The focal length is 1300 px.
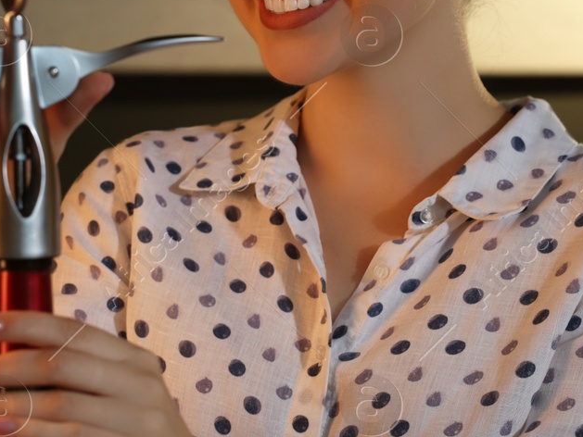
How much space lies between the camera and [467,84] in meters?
1.41

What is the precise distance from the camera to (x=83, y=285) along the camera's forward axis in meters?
1.34

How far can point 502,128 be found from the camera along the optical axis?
139 centimetres

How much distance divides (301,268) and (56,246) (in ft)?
2.33

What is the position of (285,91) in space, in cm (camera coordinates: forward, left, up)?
(263, 1, 26)

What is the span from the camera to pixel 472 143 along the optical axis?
1.40 m

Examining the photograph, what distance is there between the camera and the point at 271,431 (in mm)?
1264

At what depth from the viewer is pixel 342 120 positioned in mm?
1394

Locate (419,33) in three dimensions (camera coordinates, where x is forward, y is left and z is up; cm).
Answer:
(137, -13, 19)

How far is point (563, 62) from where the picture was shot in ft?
8.60

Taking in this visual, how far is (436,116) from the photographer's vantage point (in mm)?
1393

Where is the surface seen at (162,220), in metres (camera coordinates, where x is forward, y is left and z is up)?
(1.38, 0.14, 0.00)

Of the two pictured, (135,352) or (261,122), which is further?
(261,122)

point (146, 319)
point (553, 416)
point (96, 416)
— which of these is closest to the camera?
point (96, 416)

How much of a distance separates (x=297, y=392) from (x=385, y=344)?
0.32ft

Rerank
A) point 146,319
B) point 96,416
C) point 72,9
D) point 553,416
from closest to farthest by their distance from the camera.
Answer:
point 96,416 < point 553,416 < point 146,319 < point 72,9

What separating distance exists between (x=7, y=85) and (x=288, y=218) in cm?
71

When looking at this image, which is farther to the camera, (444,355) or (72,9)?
(72,9)

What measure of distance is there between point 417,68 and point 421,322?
0.28 metres

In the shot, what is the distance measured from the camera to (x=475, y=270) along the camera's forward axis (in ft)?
4.21

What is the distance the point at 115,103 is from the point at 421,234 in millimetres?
1396

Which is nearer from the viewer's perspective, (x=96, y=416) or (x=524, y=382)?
(x=96, y=416)

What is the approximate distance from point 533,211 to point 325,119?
9.6 inches
